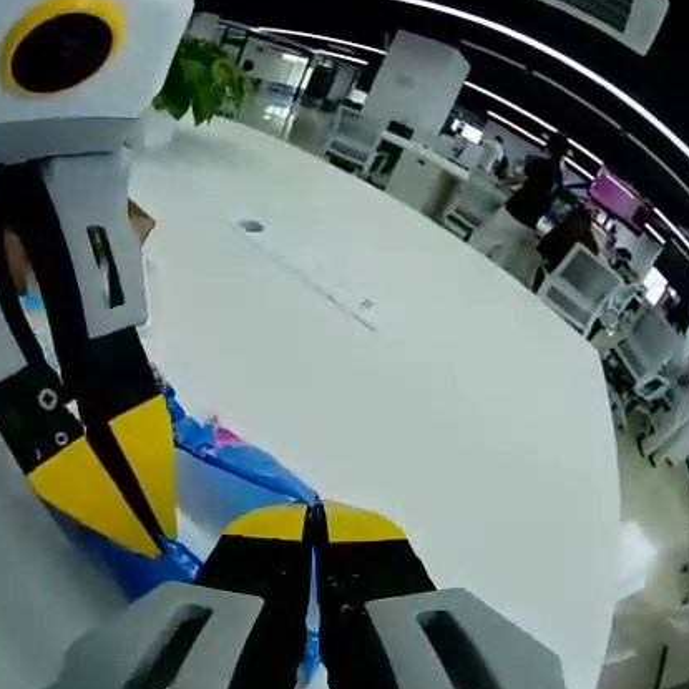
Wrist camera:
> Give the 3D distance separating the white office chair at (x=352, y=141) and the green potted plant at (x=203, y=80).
278.4 cm
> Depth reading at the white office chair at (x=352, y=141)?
293.6 cm
